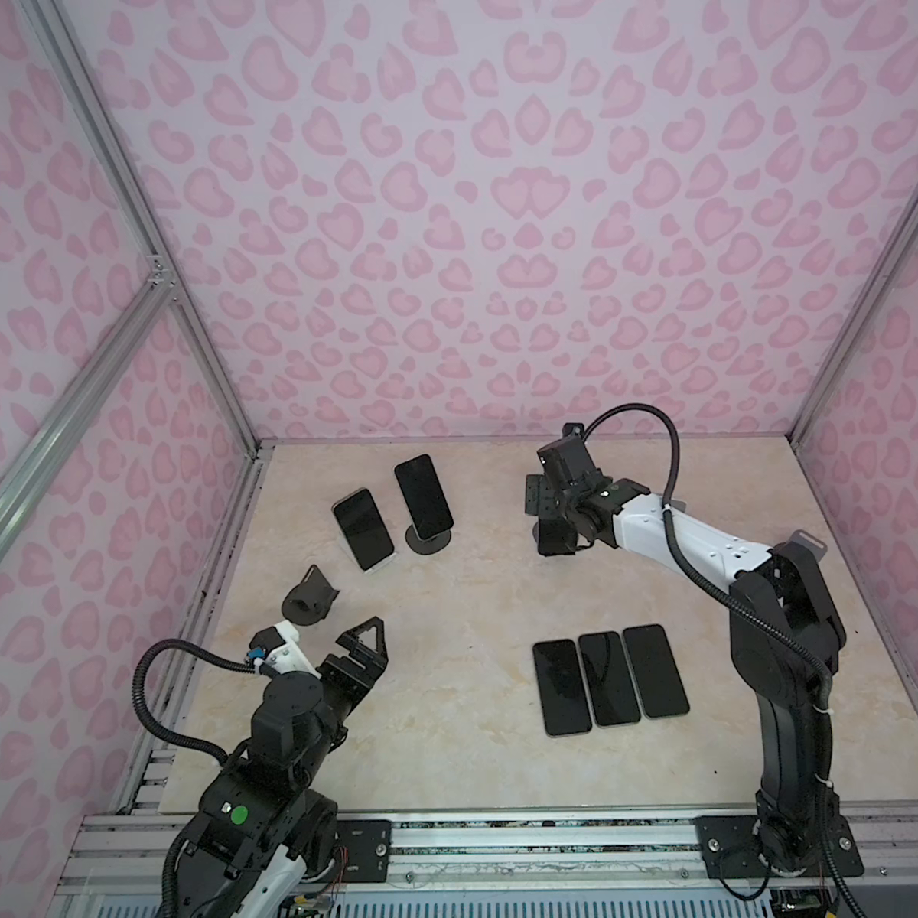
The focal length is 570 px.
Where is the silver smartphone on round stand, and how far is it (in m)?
(424, 499), 0.987 m
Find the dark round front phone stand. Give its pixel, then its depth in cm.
(309, 603), 92.2 cm
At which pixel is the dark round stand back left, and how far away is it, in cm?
(428, 545), 104.9 cm
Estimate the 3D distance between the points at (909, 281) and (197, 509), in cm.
130.1
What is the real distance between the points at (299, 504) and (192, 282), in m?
0.430
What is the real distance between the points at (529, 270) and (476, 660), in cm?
65.8
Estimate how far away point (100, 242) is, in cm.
80.9
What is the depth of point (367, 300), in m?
1.015
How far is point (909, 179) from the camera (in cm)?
87.0
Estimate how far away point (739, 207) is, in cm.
90.8
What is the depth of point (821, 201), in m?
0.901
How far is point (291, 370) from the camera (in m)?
1.119
